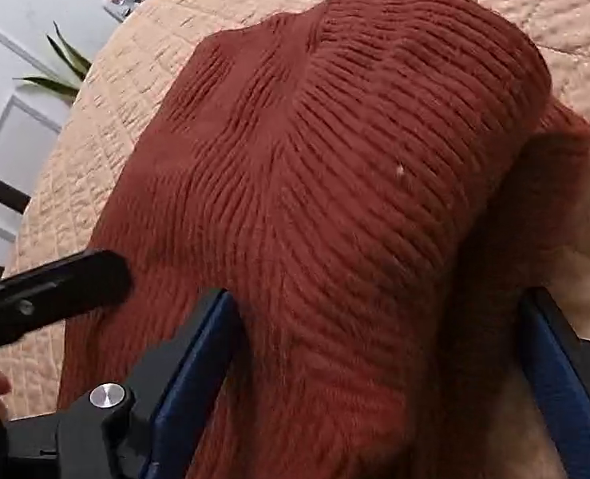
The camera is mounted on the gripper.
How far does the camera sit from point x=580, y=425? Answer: about 7.1 centimetres
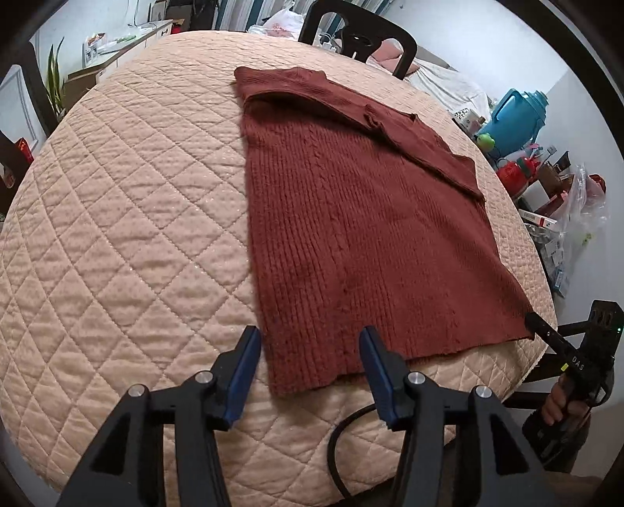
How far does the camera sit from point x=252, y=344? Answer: about 10.1 centimetres
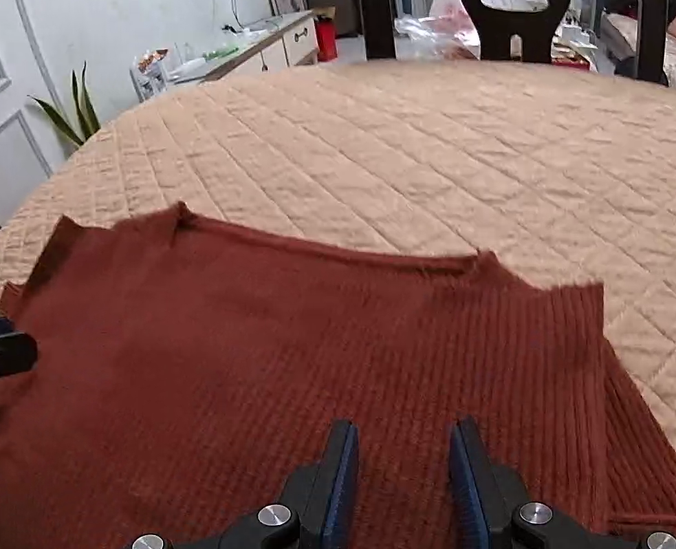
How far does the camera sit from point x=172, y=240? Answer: about 23.8 centimetres
